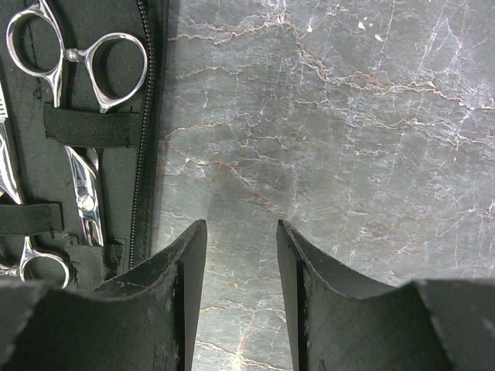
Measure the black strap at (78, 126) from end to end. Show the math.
True size: about 4.4 cm
Opposite edges: (44, 123), (140, 133)
Apparent size = sqrt((140 - 44)^2 + (133 - 123)^2) = 97 px
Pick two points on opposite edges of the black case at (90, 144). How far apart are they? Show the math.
True size: about 6.6 cm
Opposite edges: (15, 144), (157, 144)
Apparent size = 157 - 15 = 142 px
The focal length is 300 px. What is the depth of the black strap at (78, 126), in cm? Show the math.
Depth = focal length * true size / apparent size = 300 * 4.4 / 97 = 13.6 cm
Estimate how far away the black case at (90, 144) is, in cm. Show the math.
Depth = focal length * true size / apparent size = 300 * 6.6 / 142 = 13.9 cm
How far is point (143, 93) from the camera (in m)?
0.13
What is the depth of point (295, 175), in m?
0.16
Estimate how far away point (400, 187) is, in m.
0.17
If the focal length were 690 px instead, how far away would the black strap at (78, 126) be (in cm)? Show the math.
Depth = focal length * true size / apparent size = 690 * 4.4 / 97 = 31.3 cm
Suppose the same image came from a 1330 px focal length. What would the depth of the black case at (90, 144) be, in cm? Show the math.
Depth = focal length * true size / apparent size = 1330 * 6.6 / 142 = 61.8 cm
